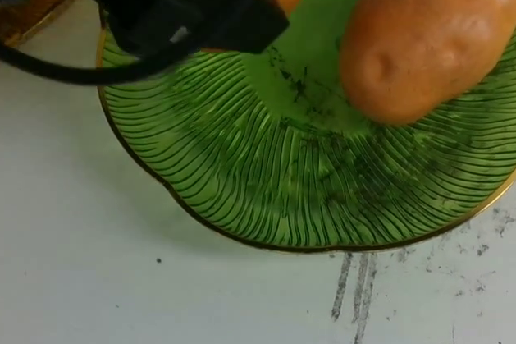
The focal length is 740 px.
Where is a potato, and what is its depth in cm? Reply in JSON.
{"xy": [433, 20], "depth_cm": 33.9}
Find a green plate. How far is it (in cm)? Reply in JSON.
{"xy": [302, 178], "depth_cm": 39.3}
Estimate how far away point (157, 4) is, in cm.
25.2
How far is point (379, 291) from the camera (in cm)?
38.3
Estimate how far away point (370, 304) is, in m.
0.382
